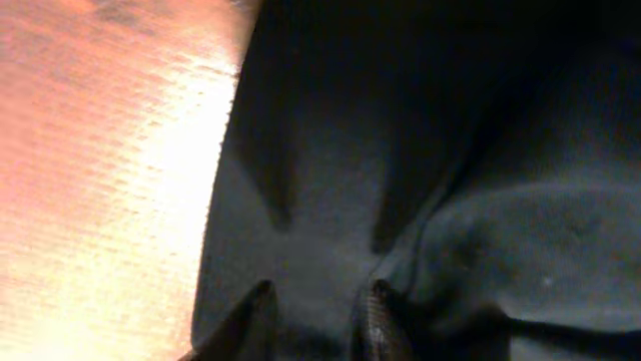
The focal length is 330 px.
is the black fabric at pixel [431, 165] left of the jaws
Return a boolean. False
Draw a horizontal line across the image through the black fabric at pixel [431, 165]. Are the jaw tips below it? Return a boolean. True.
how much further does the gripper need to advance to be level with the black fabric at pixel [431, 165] Roughly 0.6 inches.
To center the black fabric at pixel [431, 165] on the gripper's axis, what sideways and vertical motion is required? 1.3 inches right, then 1.4 inches up.
